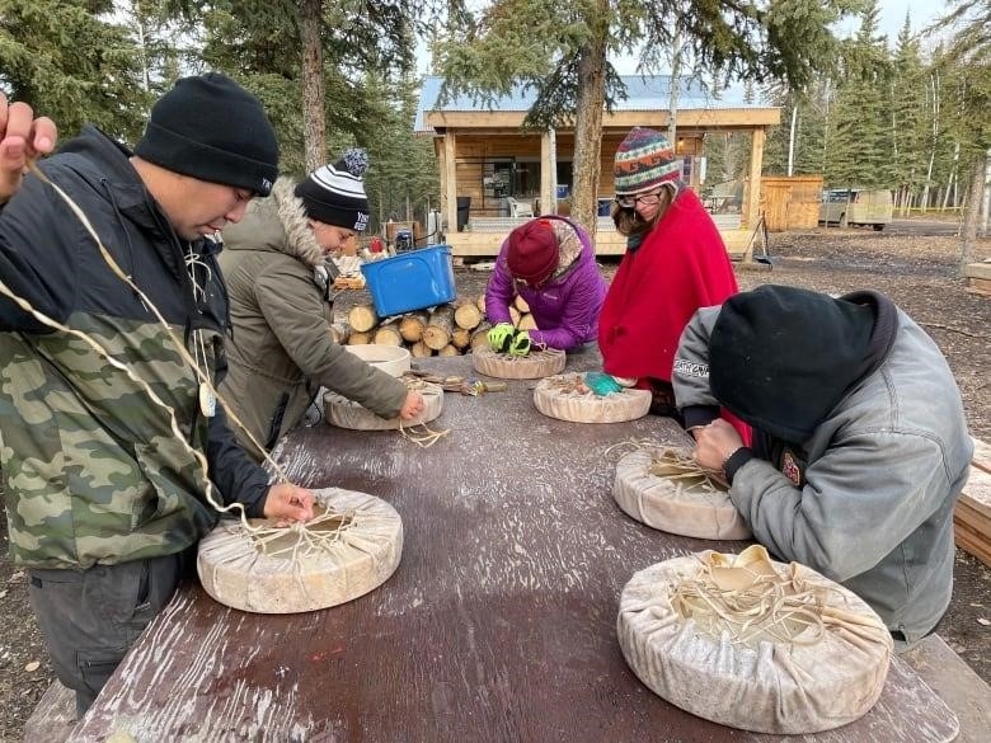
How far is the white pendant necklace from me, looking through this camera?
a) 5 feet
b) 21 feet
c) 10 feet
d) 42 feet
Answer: a) 5 feet
